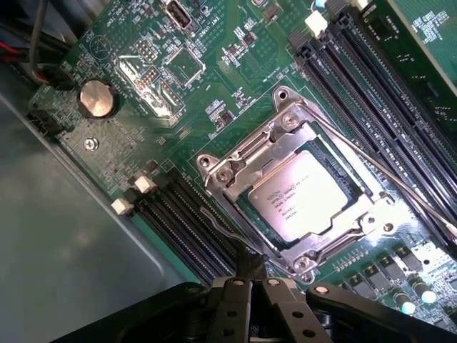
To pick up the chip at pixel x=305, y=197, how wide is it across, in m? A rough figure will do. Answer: Around 0.04m, I'd say.
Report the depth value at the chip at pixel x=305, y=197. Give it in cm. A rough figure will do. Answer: Depth: 15cm.
